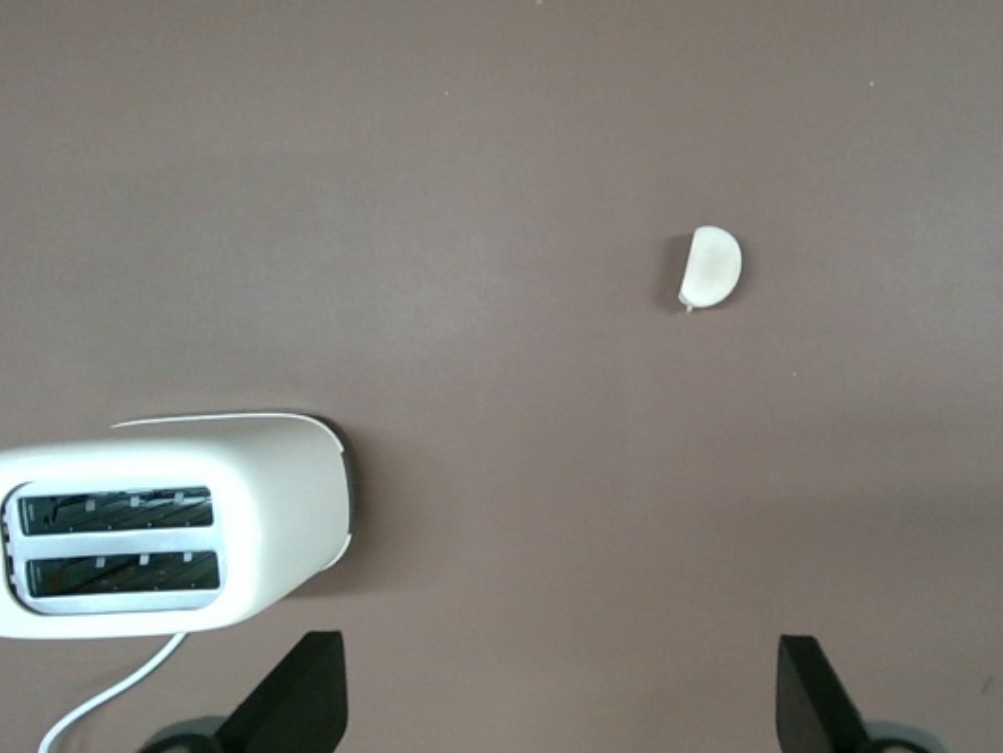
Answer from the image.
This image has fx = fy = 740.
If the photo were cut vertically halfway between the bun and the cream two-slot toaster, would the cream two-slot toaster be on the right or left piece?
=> left
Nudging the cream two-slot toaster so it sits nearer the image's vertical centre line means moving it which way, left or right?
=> right
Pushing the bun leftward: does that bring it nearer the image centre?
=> yes
